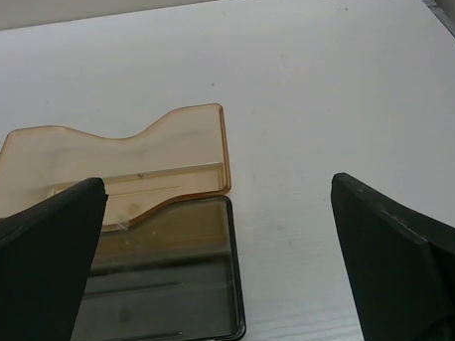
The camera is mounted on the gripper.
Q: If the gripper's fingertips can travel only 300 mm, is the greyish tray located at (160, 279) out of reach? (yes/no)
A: no
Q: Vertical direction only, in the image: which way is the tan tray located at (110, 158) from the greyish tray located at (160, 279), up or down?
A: up
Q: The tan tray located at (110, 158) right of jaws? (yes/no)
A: no
